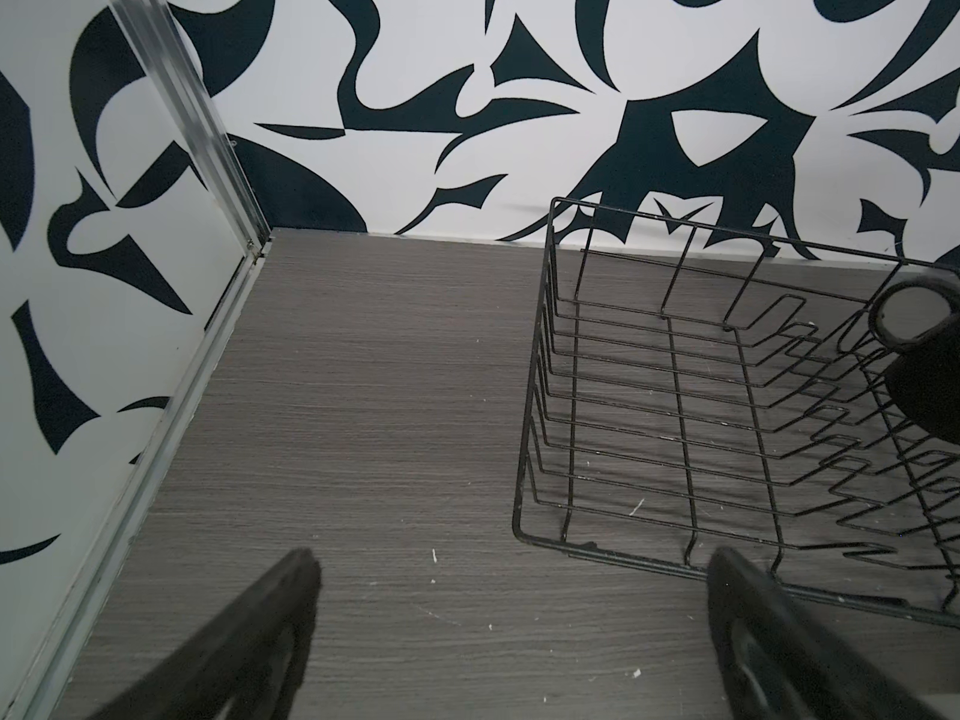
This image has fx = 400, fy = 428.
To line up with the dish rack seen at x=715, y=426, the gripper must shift right.
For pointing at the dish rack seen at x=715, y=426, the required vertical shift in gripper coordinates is down.
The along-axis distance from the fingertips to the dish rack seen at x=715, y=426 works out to 28.2 cm.
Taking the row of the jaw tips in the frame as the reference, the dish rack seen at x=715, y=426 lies above it.
